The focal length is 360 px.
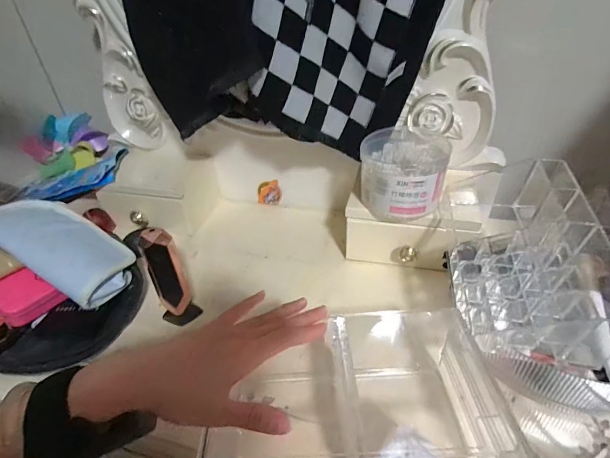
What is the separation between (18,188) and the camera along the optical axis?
0.66 m

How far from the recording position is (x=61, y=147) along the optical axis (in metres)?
0.72

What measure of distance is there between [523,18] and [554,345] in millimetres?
447

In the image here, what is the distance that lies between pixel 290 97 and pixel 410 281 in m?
0.31

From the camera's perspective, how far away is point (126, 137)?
66.8cm

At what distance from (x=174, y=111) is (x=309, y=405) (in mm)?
448

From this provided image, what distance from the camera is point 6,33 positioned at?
2.121 feet

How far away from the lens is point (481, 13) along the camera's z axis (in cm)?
44.4

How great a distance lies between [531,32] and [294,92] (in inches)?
14.12

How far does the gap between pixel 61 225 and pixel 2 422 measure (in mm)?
301

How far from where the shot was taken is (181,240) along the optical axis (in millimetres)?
617

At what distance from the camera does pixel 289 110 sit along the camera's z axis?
0.48m

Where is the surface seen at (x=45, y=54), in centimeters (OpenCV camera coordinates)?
(-53.1, -35.6, 71.5)

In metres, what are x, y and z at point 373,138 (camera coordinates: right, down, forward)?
(0.097, -0.130, 0.519)

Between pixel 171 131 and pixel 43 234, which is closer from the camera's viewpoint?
pixel 43 234

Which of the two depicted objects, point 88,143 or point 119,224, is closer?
point 119,224

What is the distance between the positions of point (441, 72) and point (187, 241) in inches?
18.78

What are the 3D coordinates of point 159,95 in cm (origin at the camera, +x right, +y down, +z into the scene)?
(-22.4, -20.5, 54.4)

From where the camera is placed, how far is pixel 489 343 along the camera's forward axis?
359 millimetres

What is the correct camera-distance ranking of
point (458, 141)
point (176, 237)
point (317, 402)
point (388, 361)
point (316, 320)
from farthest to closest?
point (176, 237) > point (458, 141) > point (388, 361) > point (317, 402) > point (316, 320)

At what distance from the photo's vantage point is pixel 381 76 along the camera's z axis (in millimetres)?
454

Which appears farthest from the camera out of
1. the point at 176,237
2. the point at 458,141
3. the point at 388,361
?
the point at 176,237
